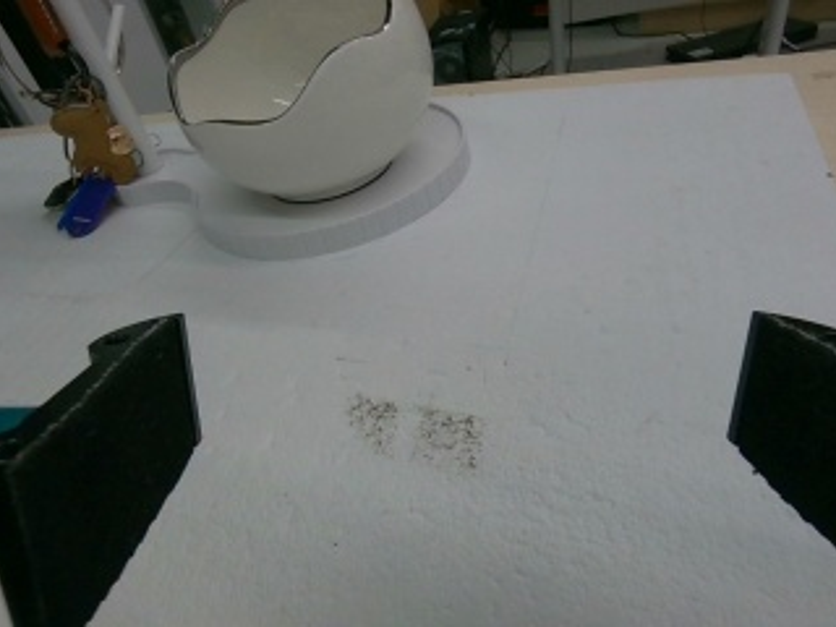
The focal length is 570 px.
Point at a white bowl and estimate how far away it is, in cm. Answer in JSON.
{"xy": [288, 137], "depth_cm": 25.2}
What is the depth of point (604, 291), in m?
0.22
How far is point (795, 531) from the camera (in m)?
0.14
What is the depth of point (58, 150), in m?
0.53
